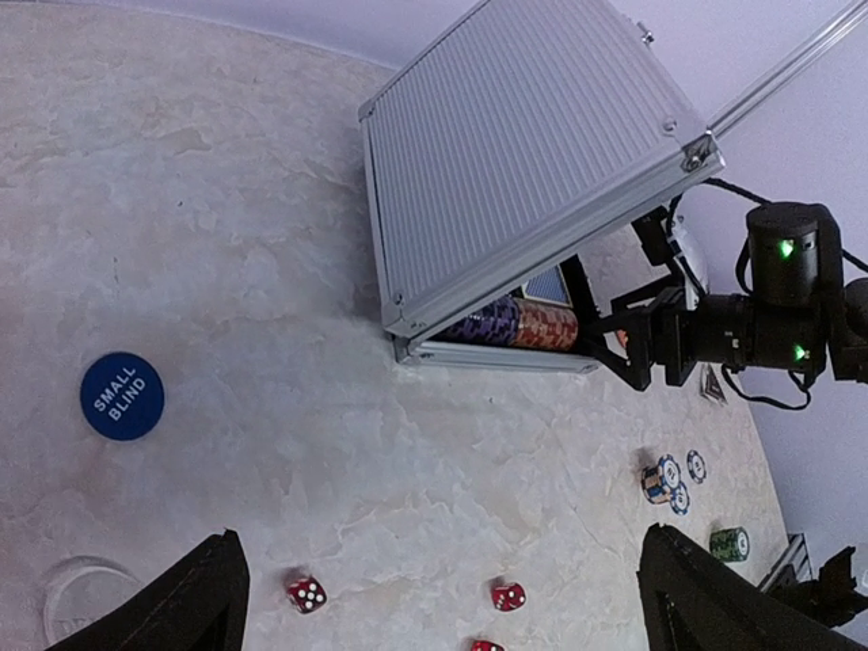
> hmm, the red die seen at (x=308, y=597)... left of my hand or right? Answer in JSON.
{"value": "left"}
> what's the forward distance to the red die seen at (x=308, y=597) from the fingertips along the tool axis
Give it in meters. Answer in JSON.
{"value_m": 0.071}
> Where does the blue disc seen at (x=122, y=393) sit, left or right, with respect to the gripper? Answer in JSON.
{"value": "left"}
